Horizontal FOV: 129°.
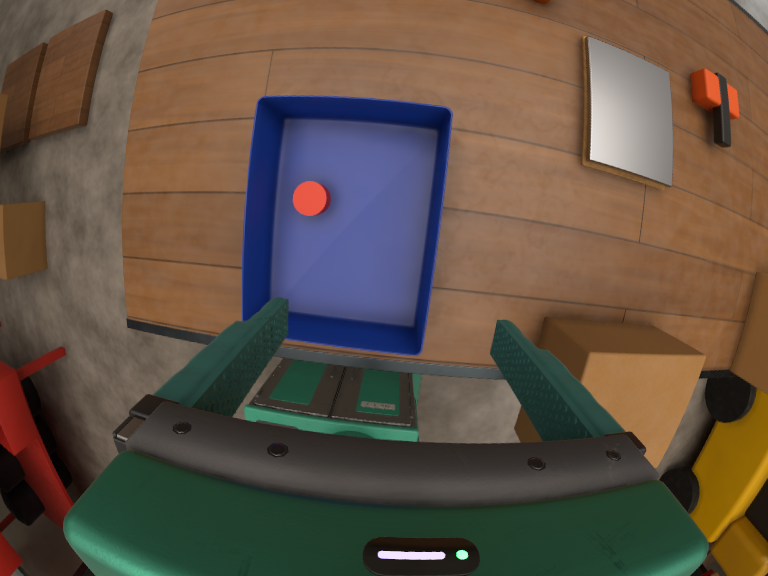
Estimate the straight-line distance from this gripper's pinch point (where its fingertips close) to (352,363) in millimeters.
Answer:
447

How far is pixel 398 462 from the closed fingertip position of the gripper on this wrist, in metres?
0.141

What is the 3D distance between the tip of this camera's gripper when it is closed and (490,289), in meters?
0.428

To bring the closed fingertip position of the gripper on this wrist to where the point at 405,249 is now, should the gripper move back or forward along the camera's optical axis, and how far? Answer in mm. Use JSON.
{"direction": "forward", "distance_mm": 371}

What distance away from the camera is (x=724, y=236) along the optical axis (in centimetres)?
53.5

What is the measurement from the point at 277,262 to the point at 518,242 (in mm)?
431

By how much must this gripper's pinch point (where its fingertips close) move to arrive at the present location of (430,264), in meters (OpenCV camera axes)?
(0.063, -0.059, 0.292)

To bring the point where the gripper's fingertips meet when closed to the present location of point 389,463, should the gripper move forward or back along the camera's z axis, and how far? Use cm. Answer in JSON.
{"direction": "back", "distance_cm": 14.1}

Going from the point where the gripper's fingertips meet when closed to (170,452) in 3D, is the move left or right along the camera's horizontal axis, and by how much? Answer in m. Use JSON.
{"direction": "left", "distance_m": 0.050}

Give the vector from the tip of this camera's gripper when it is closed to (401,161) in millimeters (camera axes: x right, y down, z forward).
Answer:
(24, -236, 338)

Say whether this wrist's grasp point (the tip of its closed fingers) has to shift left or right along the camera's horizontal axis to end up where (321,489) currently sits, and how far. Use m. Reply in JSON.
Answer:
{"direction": "left", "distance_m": 0.017}

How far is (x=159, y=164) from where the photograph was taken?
0.559 metres

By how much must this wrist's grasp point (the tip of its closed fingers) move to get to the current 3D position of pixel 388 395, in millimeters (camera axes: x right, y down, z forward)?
(6, 247, 628)

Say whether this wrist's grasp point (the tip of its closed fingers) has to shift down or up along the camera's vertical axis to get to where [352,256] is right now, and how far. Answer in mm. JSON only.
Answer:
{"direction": "up", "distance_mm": 79}

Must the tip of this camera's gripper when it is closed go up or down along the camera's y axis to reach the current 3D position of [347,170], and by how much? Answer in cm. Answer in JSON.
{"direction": "up", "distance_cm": 22.2}

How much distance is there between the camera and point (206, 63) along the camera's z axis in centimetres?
51.0

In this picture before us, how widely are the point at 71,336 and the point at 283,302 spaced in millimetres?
2464

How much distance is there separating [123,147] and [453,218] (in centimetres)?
175.5

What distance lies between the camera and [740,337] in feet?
1.932

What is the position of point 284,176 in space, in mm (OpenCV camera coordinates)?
(-173, -194, 557)
